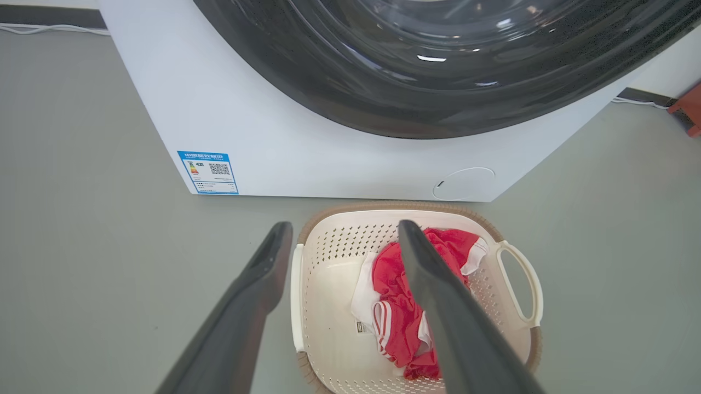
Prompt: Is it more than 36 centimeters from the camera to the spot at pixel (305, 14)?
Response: Nope

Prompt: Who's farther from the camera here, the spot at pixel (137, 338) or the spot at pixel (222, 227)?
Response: The spot at pixel (222, 227)

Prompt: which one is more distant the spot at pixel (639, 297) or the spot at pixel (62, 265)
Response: The spot at pixel (639, 297)

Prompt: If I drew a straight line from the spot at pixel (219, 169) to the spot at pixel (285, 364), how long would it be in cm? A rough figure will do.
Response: About 31 centimeters

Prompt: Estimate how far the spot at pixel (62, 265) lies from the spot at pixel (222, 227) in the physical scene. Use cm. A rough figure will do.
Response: About 24 centimeters

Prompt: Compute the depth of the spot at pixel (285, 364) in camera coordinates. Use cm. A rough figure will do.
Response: About 39 centimeters

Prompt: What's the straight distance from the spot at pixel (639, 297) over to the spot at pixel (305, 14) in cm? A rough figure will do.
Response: About 84 centimeters

